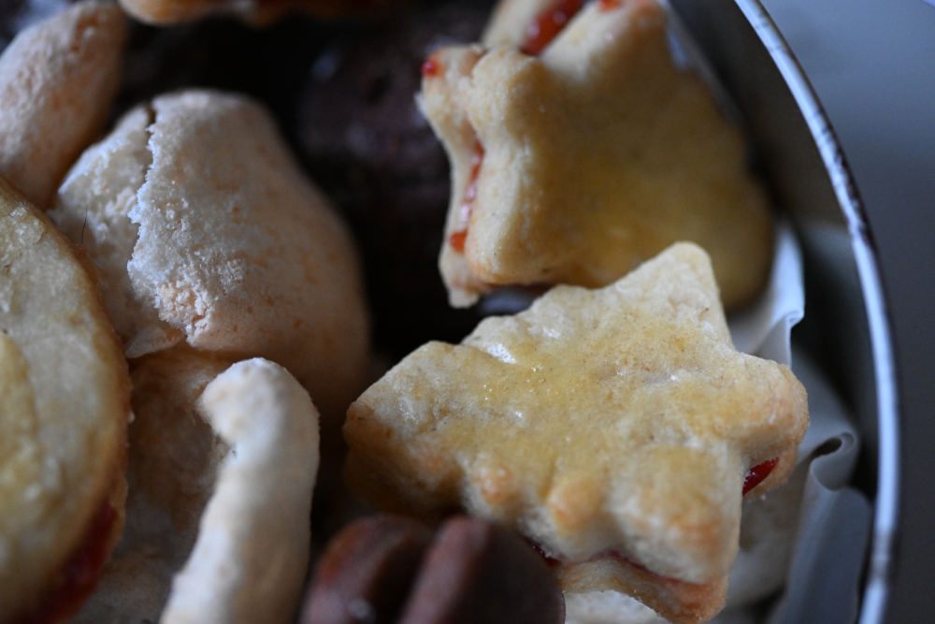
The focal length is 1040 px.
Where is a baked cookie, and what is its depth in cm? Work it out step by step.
Position in the image: (221, 242)
Edges: (106, 138), (364, 374)
Apparent span = sqrt((364 - 106)^2 + (374 - 138)^2) = 350 px
Actual span: about 3.5 cm
Distance from the camera = focal length * actual span / apparent span = 1040 * 3.5 / 350 = 10.4 cm
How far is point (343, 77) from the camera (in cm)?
14.0
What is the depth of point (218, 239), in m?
0.101
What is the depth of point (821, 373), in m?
0.110
